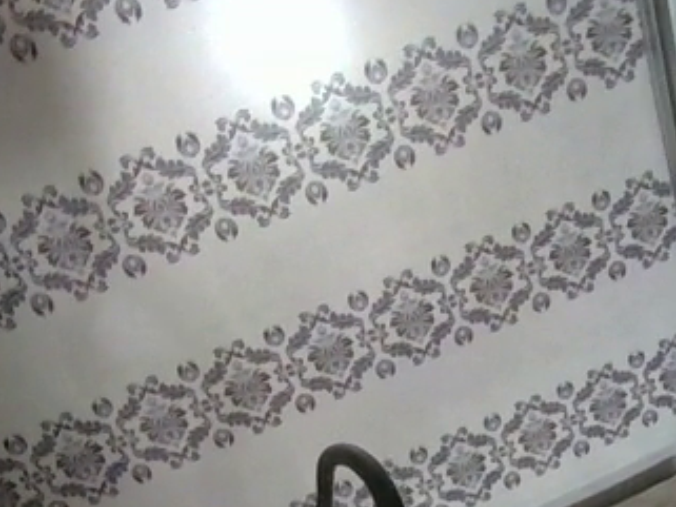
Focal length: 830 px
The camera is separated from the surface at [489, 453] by 605 millimeters.
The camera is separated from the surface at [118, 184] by 498 millimeters.
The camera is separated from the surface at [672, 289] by 591 millimeters.
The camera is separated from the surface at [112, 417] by 540 millimeters.
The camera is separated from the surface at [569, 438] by 615 millimeters.
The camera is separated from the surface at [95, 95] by 482 millimeters.
